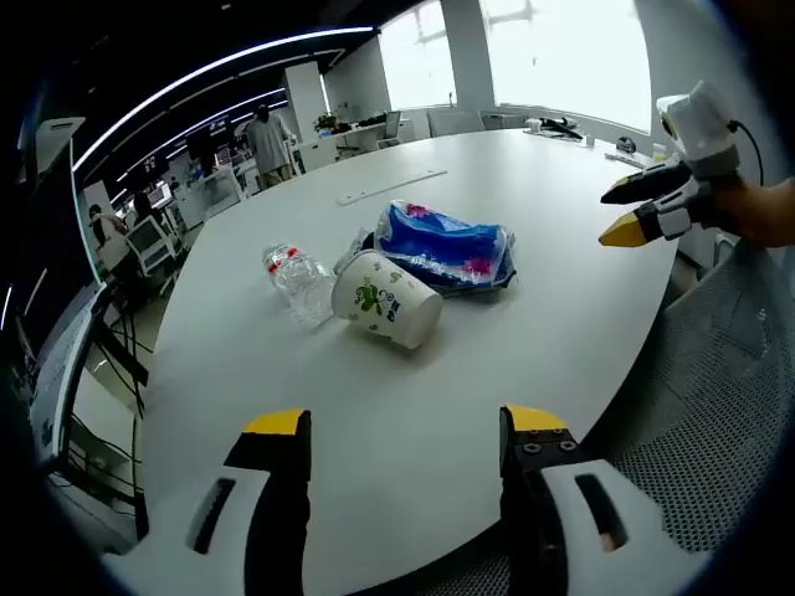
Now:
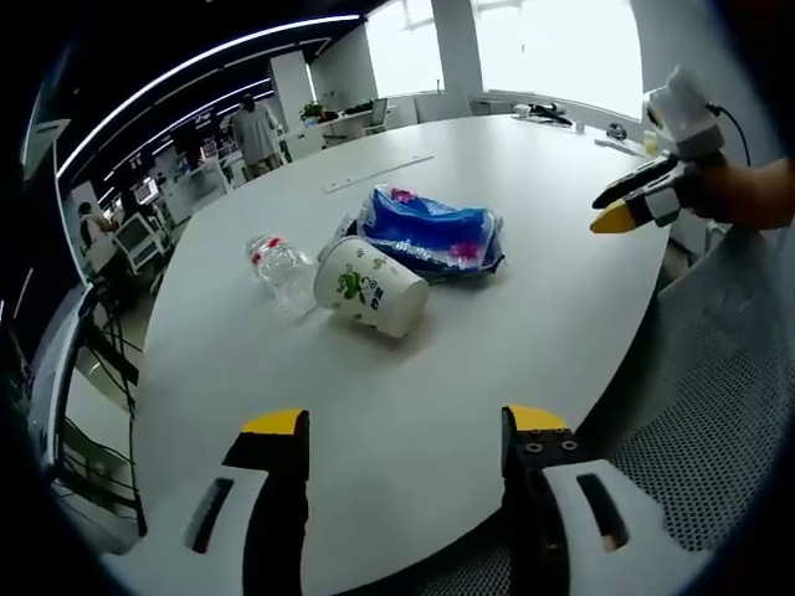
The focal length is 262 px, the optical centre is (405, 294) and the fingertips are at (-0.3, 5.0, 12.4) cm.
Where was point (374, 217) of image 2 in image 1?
[390, 231]
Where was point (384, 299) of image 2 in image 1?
[400, 312]
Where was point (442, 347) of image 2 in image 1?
[454, 358]
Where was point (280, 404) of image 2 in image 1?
[285, 406]
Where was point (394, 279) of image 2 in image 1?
[410, 293]
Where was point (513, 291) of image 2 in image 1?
[524, 305]
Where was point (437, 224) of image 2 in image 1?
[452, 239]
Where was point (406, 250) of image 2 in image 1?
[421, 264]
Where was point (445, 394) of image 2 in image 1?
[455, 404]
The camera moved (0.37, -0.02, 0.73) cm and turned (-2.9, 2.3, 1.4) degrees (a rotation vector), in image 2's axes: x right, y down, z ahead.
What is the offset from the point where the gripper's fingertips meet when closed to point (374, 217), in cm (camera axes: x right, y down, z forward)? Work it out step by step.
Match in image 1: (390, 231)
Lens distortion: small
With the camera's turn undone = (390, 231) rotated by (2.9, -2.3, -1.4) degrees = (377, 217)
Parallax in x = 377 − 374 = 3 px, too small to triangulate
Depth by eye ≈ 27.4 cm
Right of the camera ≈ -3.4 cm
Down from the camera ≈ -8.4 cm
From the fingertips = (right, down, depth) − fingertips = (-3.4, -8.4, 27.4) − (-0.3, 5.0, 12.4) = (-3.1, -13.4, 15.0) cm
Between the fingers? no
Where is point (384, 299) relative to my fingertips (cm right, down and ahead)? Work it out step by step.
Match in image 1: (400, 312)
Lens distortion: small
With the camera's turn undone = (400, 312) rotated by (2.9, -2.3, -1.4) degrees = (390, 299)
Parallax in x = 390 − 384 = 6 px, too small to triangulate
Depth by eye ≈ 19.6 cm
Right of the camera = (x − centre x) × depth / focal length = (384 − 405) × 19.6 / 262 = -1.6 cm
Down from the camera = (y − centre y) × depth / focal length = (299 − 294) × 19.6 / 262 = 0.4 cm
From the fingertips = (right, down, depth) − fingertips = (-1.6, 0.4, 19.6) − (-0.3, 5.0, 12.4) = (-1.3, -4.6, 7.2) cm
Between the fingers? no
